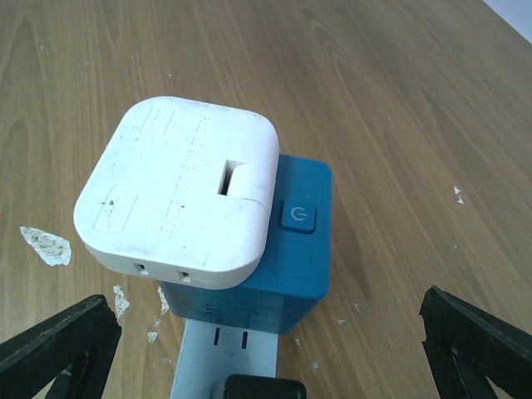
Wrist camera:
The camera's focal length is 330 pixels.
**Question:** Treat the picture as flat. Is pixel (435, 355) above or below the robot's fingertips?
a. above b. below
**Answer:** b

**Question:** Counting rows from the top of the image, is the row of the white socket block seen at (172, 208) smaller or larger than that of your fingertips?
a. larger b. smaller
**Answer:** b

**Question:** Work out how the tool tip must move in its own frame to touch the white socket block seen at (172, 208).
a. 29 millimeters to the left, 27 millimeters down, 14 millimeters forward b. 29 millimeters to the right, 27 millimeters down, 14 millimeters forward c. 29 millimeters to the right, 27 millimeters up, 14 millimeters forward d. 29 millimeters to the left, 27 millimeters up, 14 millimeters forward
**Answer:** d

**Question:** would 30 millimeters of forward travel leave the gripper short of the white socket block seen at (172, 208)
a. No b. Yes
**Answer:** a

